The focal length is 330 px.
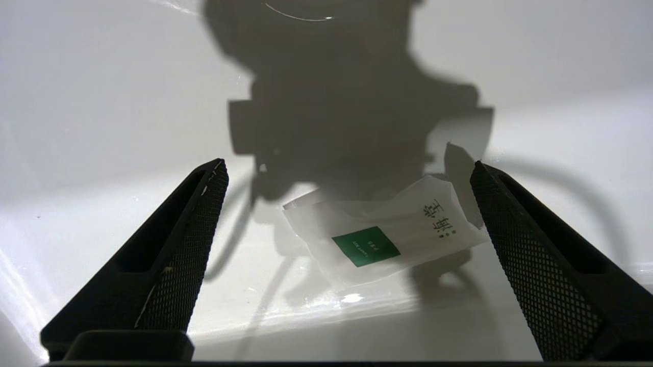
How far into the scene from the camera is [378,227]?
0.18m

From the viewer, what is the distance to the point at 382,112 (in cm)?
17.9

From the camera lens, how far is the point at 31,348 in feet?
0.74

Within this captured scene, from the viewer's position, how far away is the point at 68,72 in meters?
0.17

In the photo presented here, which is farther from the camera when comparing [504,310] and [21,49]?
[504,310]

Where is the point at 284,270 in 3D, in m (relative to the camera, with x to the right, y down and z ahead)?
(-0.030, 0.058, 0.218)

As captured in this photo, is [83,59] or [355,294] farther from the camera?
[355,294]

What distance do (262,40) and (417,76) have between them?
0.262ft

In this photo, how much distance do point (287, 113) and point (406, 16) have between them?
0.249ft

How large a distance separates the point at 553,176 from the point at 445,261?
0.08 meters

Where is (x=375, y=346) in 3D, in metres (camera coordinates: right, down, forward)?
(0.029, 0.108, 0.215)

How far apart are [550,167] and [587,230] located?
49 millimetres

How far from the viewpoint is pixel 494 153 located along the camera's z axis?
0.600 feet

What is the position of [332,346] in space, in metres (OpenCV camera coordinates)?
(0.001, 0.109, 0.219)

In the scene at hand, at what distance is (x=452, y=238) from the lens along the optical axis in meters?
0.18

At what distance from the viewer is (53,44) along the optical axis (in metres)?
0.16

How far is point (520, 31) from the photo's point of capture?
6.16 inches

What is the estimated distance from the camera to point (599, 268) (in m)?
0.07

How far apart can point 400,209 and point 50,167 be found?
196 millimetres

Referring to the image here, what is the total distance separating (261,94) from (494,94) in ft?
0.40
